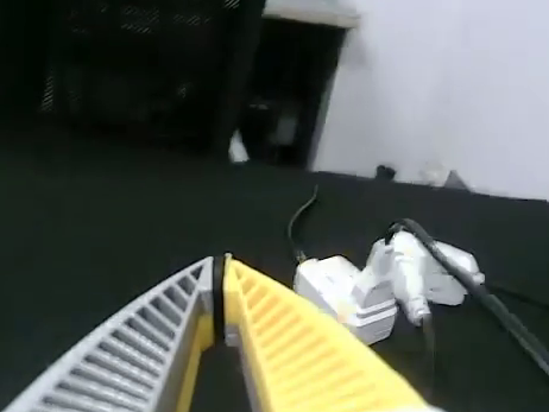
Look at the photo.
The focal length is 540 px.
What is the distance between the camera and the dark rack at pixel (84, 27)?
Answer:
53.2 centimeters
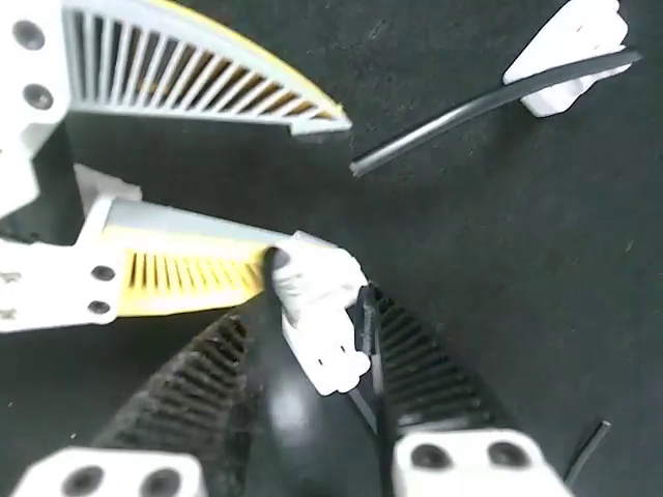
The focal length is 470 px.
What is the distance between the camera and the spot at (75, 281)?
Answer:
10.6 centimeters
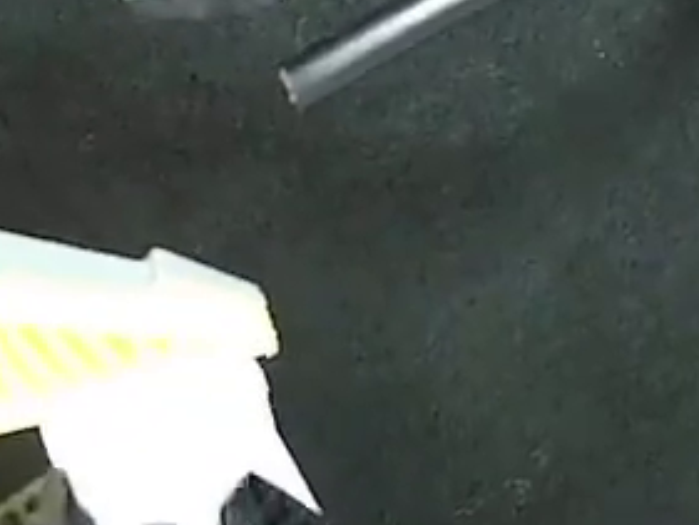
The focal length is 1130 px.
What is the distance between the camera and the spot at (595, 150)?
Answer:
23.0 centimeters
